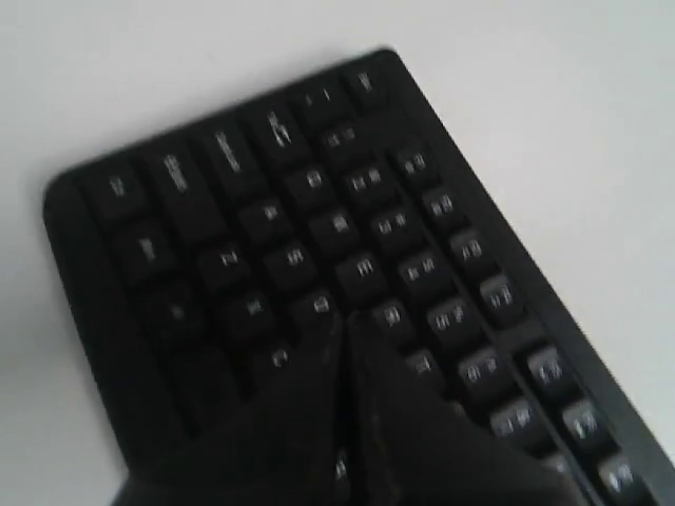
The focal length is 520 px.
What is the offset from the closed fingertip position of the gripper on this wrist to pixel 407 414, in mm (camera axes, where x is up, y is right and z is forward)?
(8, 8, -48)

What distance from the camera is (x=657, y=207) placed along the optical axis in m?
0.214

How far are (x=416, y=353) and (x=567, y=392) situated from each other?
49 mm

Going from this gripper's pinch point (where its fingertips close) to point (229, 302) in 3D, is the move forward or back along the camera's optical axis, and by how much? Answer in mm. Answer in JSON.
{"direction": "forward", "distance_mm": 45}

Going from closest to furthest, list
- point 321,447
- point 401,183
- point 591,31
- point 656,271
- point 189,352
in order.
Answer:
1. point 321,447
2. point 189,352
3. point 401,183
4. point 656,271
5. point 591,31

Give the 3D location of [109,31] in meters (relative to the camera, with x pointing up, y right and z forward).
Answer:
(0.081, -0.092, 0.212)

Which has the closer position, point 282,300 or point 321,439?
point 321,439

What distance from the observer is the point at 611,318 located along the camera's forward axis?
0.198m

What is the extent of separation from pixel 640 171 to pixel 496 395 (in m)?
0.121

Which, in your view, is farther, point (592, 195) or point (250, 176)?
point (592, 195)

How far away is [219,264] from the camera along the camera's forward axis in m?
0.169

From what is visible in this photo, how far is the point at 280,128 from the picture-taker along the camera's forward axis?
0.609ft

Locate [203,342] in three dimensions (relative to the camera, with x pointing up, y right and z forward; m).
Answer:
(-0.035, -0.042, 0.163)

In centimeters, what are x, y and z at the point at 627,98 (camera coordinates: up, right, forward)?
(5.8, 12.7, 22.9)

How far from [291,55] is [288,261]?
0.097 m

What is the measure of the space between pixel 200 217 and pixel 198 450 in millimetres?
119

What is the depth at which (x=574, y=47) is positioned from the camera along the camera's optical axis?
0.771 feet

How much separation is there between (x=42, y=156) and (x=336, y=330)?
5.85 inches

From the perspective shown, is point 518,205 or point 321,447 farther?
point 518,205

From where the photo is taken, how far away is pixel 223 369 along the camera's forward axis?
15.9 centimetres

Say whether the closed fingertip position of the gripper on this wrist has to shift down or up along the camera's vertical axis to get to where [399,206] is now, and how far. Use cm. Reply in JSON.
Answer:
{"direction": "up", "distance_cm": 4.2}

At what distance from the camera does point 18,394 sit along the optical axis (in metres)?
0.168

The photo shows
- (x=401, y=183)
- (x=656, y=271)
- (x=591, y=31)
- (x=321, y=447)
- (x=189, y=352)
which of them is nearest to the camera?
(x=321, y=447)

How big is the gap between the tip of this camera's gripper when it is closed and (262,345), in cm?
5.0

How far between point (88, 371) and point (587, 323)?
17.8cm

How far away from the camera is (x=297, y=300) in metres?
0.168

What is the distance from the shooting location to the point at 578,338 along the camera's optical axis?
0.174 m
